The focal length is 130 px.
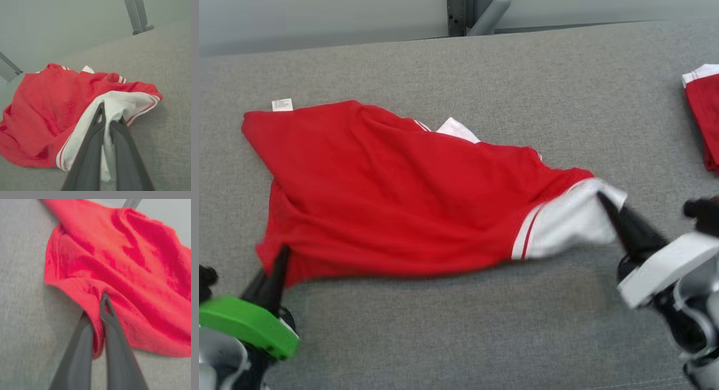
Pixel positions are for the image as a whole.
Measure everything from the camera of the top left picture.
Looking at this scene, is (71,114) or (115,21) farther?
(115,21)

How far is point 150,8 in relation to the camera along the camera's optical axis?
0.554m

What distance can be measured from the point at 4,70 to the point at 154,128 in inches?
48.22

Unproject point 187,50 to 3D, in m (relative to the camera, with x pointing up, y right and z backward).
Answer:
(0.080, 0.162, -0.218)

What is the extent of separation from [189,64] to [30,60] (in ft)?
3.483

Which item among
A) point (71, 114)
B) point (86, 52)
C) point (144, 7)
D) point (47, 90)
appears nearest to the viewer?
point (71, 114)

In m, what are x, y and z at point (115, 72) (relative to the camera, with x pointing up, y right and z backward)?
(0.048, 0.041, -0.268)

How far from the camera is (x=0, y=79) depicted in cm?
103.3

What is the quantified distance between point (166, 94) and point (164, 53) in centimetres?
9.9

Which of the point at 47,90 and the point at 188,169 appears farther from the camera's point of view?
the point at 47,90

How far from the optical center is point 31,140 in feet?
0.763

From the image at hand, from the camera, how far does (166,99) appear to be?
180 mm

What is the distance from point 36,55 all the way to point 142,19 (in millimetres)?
736

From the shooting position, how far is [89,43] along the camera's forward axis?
0.760 metres

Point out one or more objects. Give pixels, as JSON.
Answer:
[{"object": "white fabric", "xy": [119, 105]}]

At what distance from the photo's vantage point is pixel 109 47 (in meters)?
0.356

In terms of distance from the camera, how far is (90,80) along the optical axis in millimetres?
204

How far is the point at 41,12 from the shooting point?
691 mm
